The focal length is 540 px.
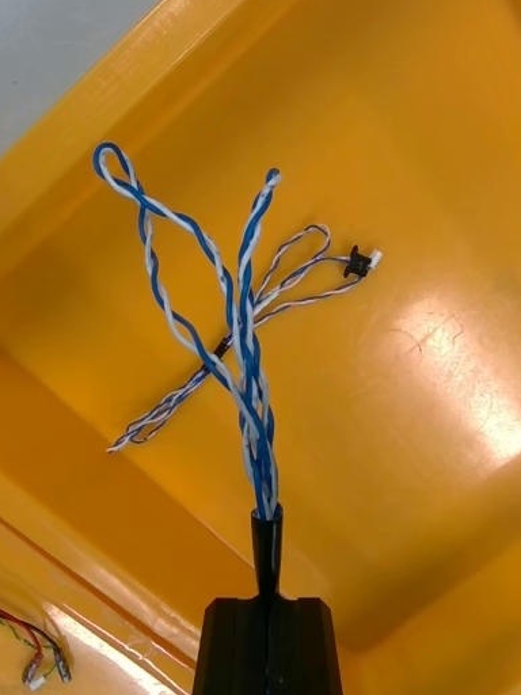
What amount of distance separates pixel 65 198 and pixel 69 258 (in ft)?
0.086

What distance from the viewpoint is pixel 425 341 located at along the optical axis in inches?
10.49

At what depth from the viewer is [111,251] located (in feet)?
0.783

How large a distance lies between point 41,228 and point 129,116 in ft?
0.286

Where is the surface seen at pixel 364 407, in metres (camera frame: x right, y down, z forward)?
(0.054, 0.031, 0.275)

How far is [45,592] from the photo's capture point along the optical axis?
217 millimetres

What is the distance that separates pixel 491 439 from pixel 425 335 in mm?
75

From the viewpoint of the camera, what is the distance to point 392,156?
9.30 inches

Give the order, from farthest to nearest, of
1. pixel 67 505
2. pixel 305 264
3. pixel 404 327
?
pixel 404 327, pixel 305 264, pixel 67 505

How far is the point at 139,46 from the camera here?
0.158 meters

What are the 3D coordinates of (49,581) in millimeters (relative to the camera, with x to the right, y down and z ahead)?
(-85, 95, 215)

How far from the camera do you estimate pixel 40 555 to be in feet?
0.695

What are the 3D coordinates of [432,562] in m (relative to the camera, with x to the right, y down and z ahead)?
(0.102, 0.128, 0.314)

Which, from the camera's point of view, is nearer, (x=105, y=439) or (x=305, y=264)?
(x=305, y=264)

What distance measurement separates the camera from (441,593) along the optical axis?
0.323 m

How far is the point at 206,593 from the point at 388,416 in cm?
12.6

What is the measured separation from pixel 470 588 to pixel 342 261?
215mm

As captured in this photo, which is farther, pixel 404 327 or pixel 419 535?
pixel 419 535

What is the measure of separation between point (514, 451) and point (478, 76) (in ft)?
0.631

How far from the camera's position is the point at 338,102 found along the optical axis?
0.745ft

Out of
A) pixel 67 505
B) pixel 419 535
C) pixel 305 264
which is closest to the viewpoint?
pixel 67 505

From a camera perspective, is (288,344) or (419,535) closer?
(288,344)

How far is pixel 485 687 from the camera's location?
269 mm
